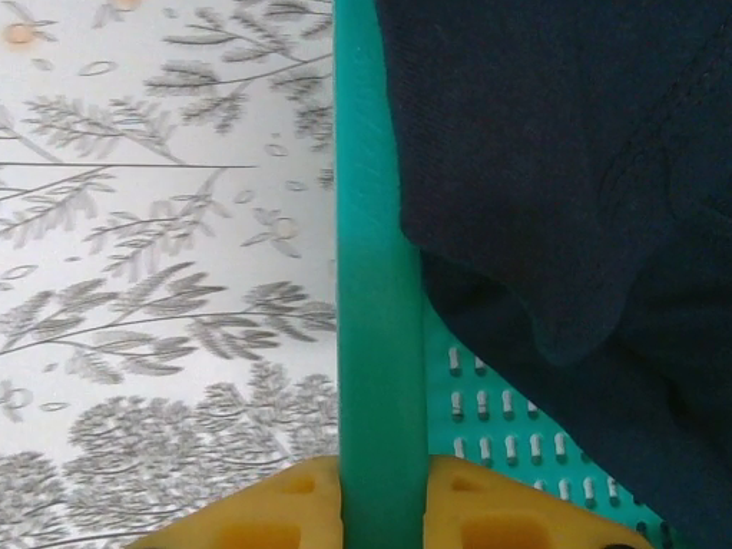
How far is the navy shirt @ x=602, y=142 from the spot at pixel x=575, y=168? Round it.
1cm
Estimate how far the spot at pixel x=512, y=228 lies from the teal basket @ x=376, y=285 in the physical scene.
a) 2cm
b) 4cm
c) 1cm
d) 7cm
a
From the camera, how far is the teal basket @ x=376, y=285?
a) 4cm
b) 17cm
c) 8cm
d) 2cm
c
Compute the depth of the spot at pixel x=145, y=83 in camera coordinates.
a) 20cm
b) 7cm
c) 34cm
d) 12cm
a
